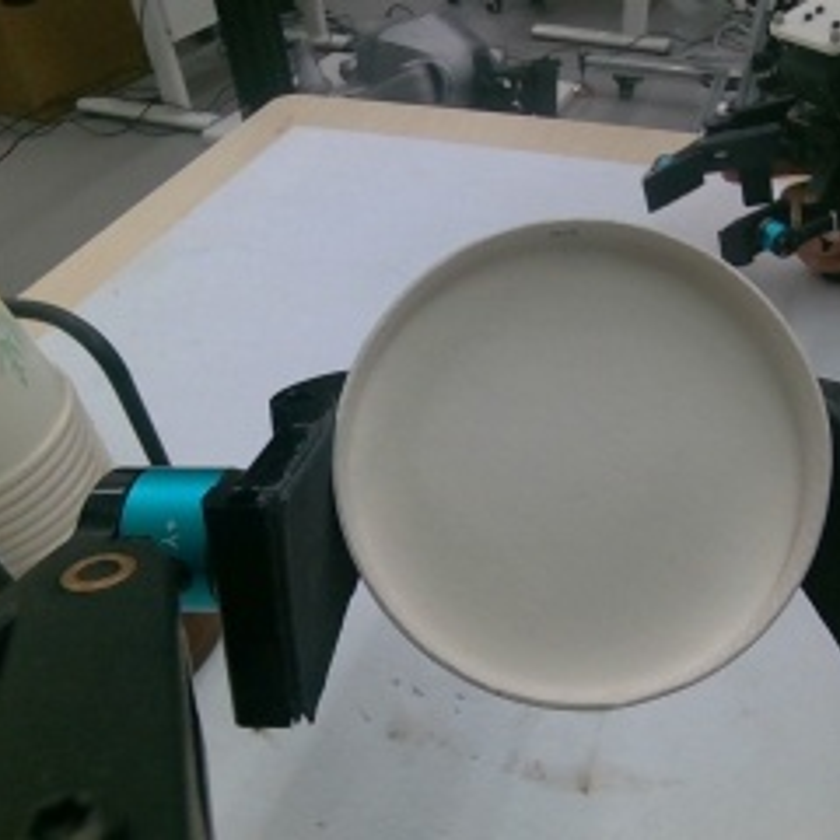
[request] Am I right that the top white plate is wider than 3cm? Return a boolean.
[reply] True
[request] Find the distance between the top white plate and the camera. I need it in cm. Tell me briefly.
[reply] Close to 9.2cm.
